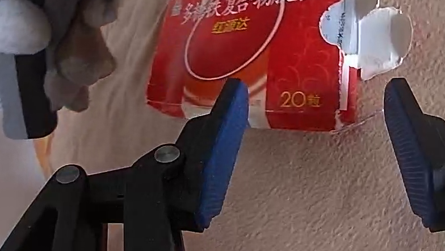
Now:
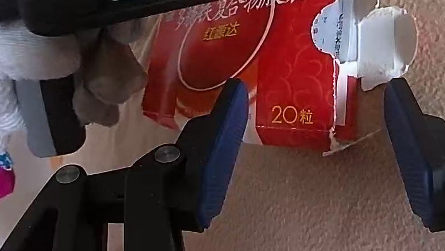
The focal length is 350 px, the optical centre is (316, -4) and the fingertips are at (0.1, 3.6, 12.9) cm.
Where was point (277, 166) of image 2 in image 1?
[281, 150]
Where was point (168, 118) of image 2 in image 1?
[174, 106]
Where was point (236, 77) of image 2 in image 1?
[243, 70]
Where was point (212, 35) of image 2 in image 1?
[221, 28]
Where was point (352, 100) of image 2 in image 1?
[353, 88]
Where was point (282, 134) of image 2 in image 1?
[290, 116]
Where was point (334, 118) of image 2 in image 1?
[339, 102]
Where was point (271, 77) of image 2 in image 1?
[280, 66]
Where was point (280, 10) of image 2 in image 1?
[290, 7]
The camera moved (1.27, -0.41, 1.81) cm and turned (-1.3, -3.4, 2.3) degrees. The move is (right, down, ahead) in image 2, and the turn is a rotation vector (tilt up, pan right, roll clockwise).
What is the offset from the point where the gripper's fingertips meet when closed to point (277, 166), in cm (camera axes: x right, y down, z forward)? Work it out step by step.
Match in image 1: (281, 150)
Lens distortion: large, but it has little effect on this depth
Without the rotation = (281, 150) rotated by (1.3, 3.4, -2.3) degrees = (308, 141)
Parallax in x = 308 - 277 = 31 px
Pixels from centre = 308 - 316 = -8 px
Depth = (focal length * move right - pixels from centre * move ahead) / parallax = (350 * 1.27 - (-8) * 1.81) / 31 = (444.5 - (-14.48)) / 31 = 458.98 / 31 = 14.8 cm
Right of the camera ~ -1.8 cm
Down from the camera ~ 7.8 cm
From the fingertips = (right, down, depth) - fingertips = (-1.8, 7.8, 14.8) - (0.1, 3.6, 12.9) = (-1.9, 4.2, 1.9) cm
Between the fingers? no
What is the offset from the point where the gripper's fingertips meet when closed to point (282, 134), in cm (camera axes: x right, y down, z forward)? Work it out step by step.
Match in image 1: (290, 116)
Lens distortion: small
Without the rotation = (290, 116) rotated by (1.3, 3.4, -2.3) degrees = (316, 107)
Parallax in x = 316 - 282 = 34 px
Pixels from centre = 316 - 316 = 0 px
Depth = (focal length * move right - pixels from centre * move ahead) / parallax = (350 * 1.27 - 0 * 1.81) / 34 = (444.5 - 0) / 34 = 444.5 / 34 = 13.1 cm
Right of the camera ~ -1.3 cm
Down from the camera ~ 5.4 cm
From the fingertips = (right, down, depth) - fingertips = (-1.3, 5.4, 13.1) - (0.1, 3.6, 12.9) = (-1.4, 1.8, 0.2) cm
Between the fingers? maybe
